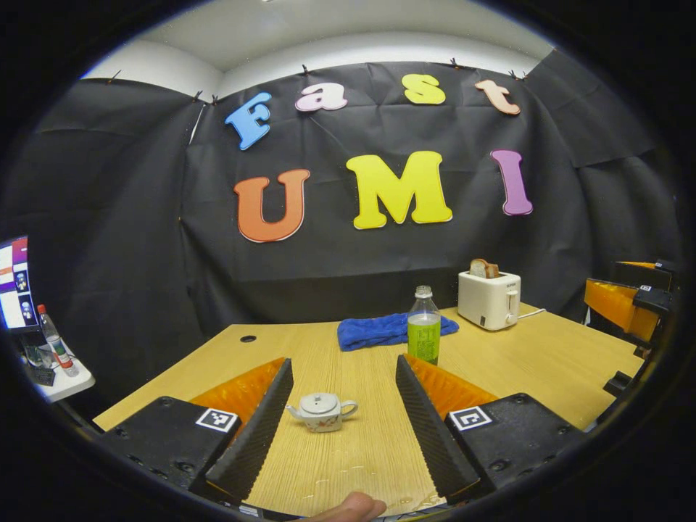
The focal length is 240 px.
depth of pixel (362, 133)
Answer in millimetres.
approx. 754 mm
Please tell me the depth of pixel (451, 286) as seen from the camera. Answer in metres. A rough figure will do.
approx. 0.74 m
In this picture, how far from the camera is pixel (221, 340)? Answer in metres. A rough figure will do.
approx. 0.62 m
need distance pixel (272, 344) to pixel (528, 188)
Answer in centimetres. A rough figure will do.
approx. 107 cm
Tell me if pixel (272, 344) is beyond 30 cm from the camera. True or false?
true
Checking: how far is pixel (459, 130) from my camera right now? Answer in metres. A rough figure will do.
approx. 0.69 m
